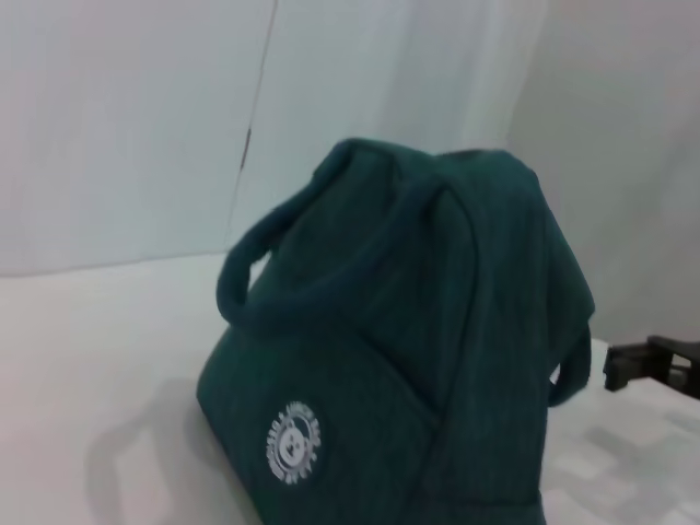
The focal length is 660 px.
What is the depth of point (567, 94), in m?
1.434
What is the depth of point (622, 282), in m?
1.455
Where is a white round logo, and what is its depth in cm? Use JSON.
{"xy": [293, 446], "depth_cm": 31.2}
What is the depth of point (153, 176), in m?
0.621
